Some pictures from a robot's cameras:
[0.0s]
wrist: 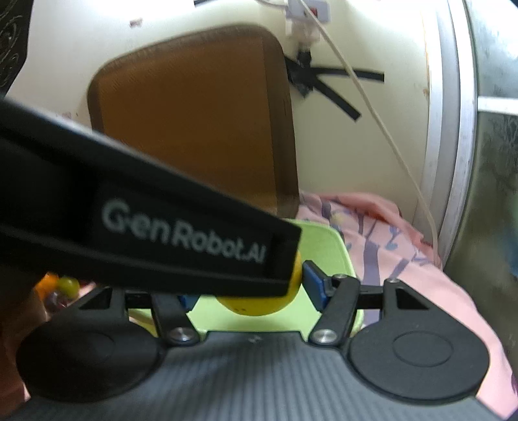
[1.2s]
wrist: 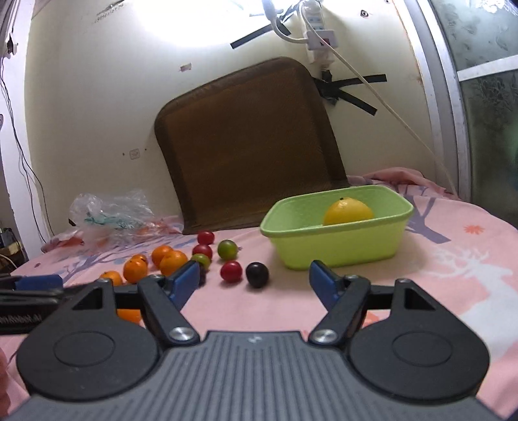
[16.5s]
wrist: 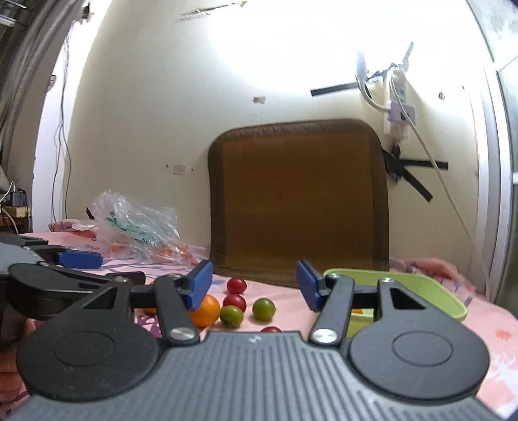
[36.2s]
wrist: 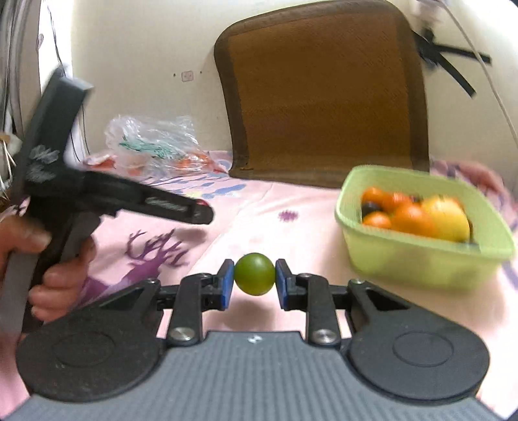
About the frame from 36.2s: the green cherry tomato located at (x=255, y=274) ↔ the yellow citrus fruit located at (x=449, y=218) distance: 168 mm.
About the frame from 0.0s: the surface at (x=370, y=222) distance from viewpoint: 372 mm.
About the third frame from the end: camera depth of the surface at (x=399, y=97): 445 mm.
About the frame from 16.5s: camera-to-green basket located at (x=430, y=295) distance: 254 mm.
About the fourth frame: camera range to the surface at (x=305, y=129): 432 mm.
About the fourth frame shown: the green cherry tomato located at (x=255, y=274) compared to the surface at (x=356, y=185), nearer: The green cherry tomato located at (x=255, y=274).
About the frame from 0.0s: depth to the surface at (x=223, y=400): 36 mm.
